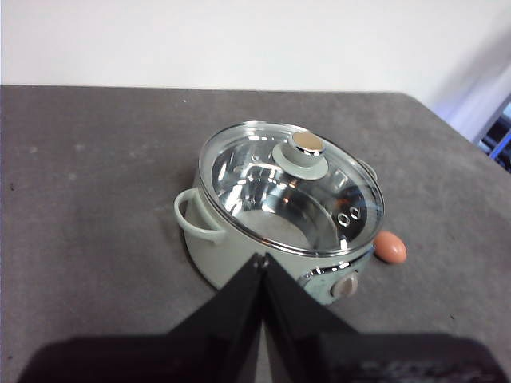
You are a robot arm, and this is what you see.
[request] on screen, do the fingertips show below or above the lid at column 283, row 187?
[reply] Below
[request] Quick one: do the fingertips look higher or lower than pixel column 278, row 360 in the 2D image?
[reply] Higher
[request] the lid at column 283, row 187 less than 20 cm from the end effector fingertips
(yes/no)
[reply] No
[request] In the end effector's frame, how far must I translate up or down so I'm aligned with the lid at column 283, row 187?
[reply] Down: 11.5 cm
